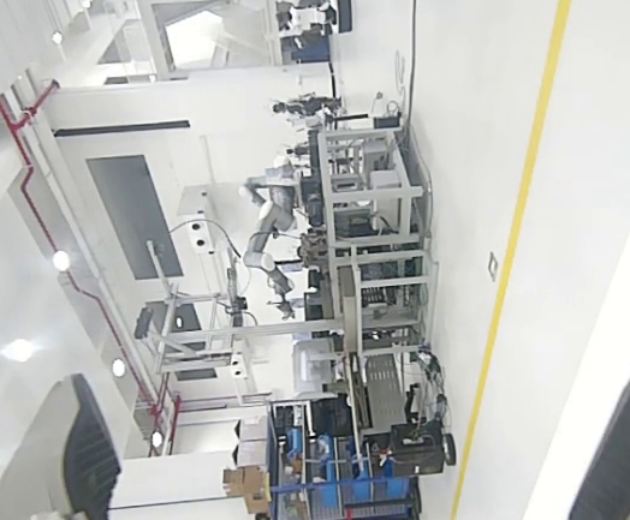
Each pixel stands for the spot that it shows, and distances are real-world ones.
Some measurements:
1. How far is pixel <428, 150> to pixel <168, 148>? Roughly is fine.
11 ft.
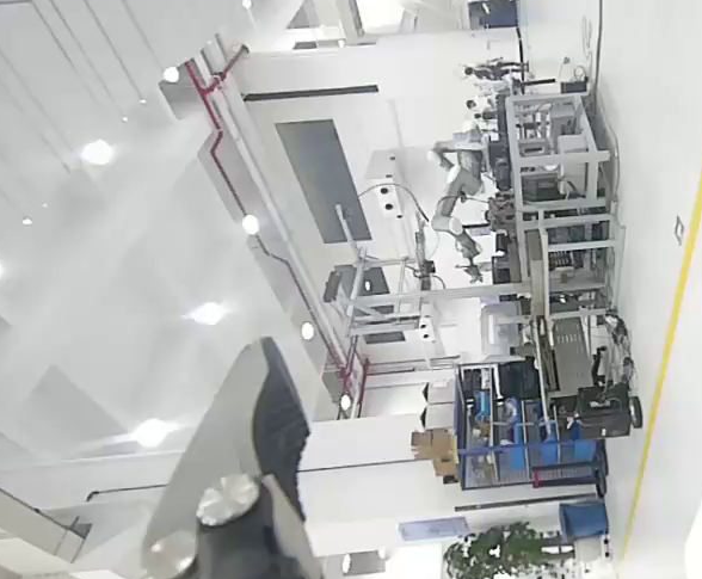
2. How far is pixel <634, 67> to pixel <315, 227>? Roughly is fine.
15 ft.
